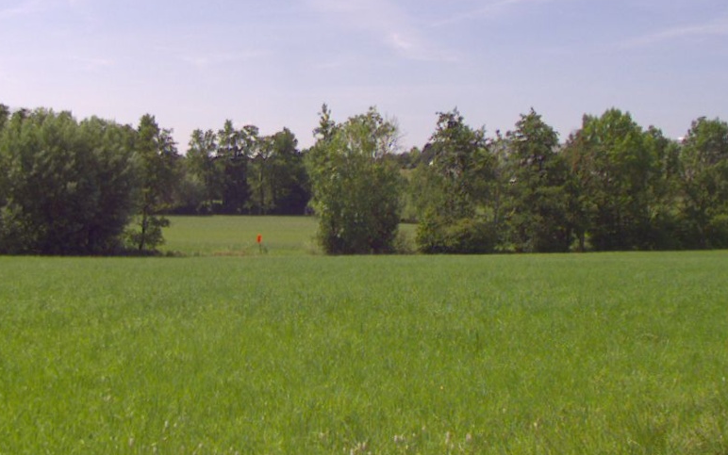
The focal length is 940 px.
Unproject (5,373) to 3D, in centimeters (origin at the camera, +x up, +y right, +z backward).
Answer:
(-115, -292, -728)

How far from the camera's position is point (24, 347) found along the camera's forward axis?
9604mm

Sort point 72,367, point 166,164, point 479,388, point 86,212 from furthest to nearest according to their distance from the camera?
point 166,164, point 86,212, point 479,388, point 72,367

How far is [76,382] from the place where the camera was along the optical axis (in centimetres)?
756

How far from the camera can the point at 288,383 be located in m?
8.49

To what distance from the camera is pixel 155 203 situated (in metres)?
77.1

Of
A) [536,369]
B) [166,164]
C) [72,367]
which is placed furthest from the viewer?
[166,164]

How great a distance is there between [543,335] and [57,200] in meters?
60.9

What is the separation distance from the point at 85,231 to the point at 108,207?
8.61 feet

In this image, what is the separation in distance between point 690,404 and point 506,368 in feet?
6.78

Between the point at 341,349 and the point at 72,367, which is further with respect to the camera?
the point at 341,349

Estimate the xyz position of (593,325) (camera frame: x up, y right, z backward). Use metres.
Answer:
(-1.39, 3.28, -14.47)

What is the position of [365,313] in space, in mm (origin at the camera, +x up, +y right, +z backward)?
(-1345, -4, -15354)

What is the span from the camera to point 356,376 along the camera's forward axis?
9052 mm

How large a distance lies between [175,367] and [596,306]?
38.2 ft

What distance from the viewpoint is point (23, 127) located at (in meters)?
68.1

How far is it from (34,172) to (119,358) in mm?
64458

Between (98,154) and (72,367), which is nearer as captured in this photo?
(72,367)

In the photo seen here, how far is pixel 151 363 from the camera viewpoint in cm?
856

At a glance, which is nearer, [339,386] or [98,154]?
[339,386]

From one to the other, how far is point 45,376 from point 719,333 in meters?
10.4

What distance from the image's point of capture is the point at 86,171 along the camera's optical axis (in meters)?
70.3

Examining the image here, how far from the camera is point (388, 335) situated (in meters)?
11.7
